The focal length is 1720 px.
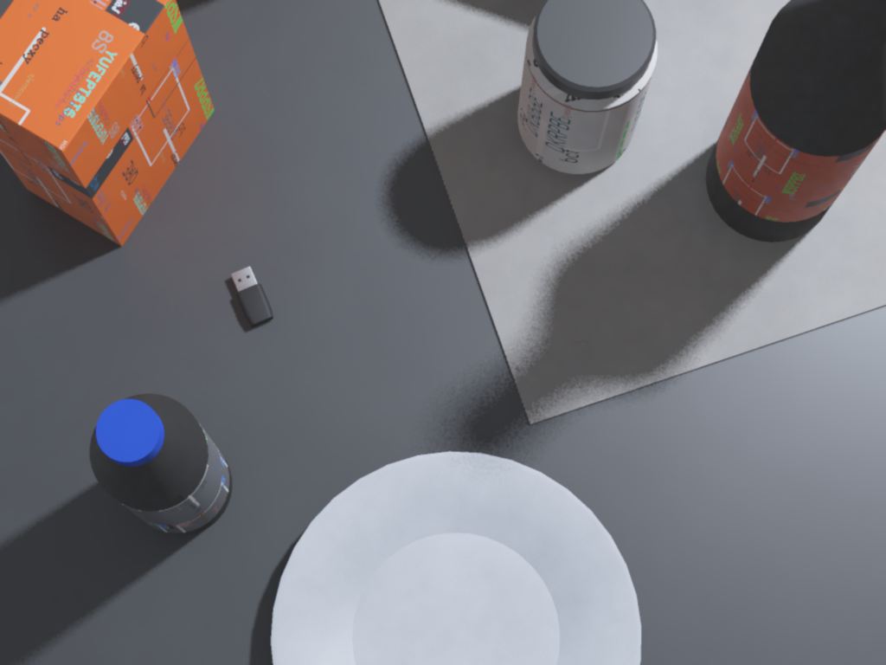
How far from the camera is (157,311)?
39.44 inches

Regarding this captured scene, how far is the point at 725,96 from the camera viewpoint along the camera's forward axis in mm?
1031

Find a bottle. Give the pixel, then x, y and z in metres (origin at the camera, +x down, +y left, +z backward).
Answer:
[160,464], at (0.064, 0.136, -0.831)

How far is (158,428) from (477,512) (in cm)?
22.6

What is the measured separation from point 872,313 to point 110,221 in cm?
44.1

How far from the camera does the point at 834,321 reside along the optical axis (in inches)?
39.32

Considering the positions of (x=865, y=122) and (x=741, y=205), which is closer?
(x=865, y=122)

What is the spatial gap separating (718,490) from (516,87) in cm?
26.8

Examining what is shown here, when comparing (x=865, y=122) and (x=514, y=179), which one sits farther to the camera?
(x=514, y=179)

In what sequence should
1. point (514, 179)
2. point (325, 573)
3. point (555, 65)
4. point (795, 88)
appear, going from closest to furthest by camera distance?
point (795, 88), point (555, 65), point (325, 573), point (514, 179)

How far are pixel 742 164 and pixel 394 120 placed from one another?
219mm

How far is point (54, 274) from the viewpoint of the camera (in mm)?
1007

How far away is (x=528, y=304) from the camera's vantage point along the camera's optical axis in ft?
3.28

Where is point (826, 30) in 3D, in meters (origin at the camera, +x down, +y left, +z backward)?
(-0.139, -0.176, -0.792)

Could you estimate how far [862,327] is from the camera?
100.0 centimetres

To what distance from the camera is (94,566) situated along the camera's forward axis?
96.7 centimetres

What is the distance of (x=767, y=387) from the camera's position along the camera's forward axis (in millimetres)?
992

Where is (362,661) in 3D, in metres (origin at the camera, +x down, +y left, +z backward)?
(0.181, 0.045, -0.951)
